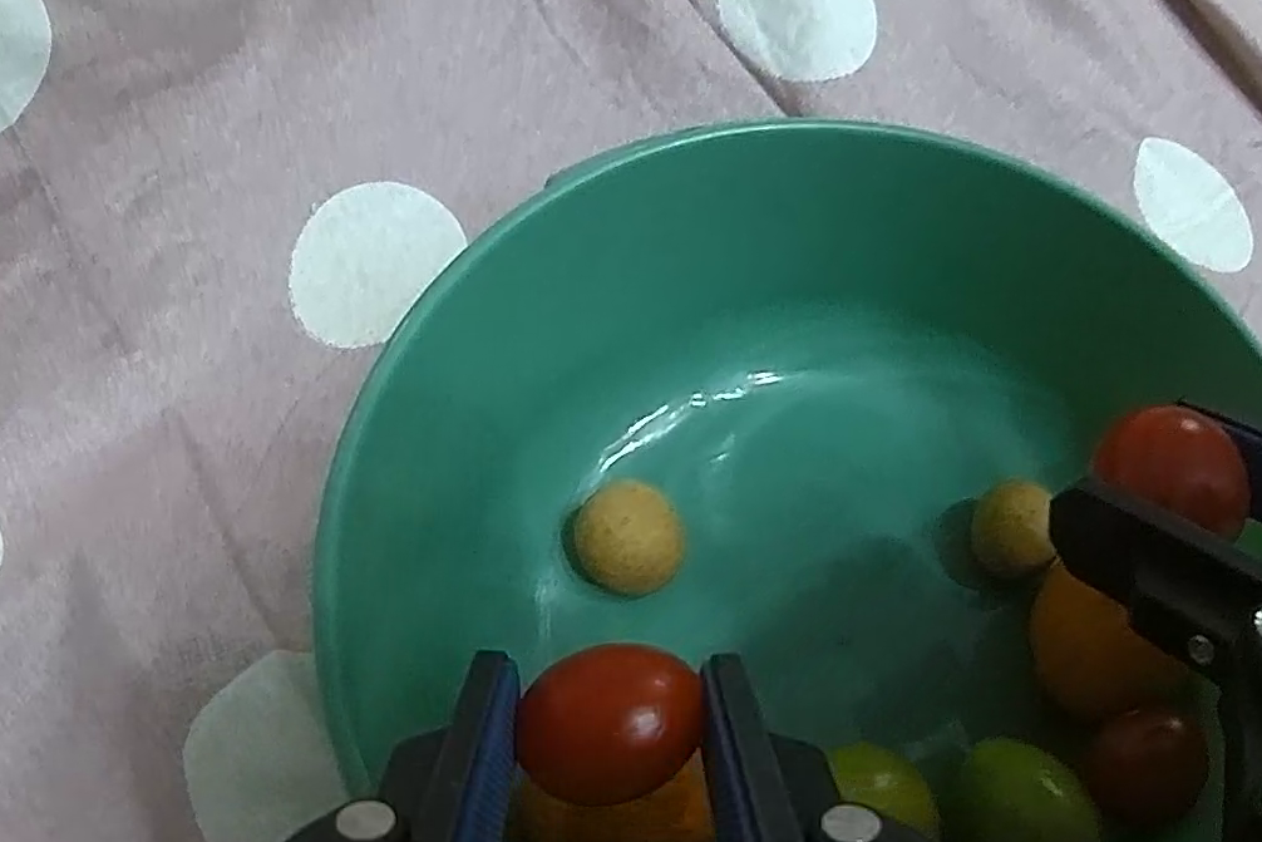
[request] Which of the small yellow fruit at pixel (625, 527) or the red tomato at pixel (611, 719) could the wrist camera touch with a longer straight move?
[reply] the small yellow fruit
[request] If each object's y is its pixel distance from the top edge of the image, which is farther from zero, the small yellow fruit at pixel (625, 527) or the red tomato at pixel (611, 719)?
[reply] the red tomato
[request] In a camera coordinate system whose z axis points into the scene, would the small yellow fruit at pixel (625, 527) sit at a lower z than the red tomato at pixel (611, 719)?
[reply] no
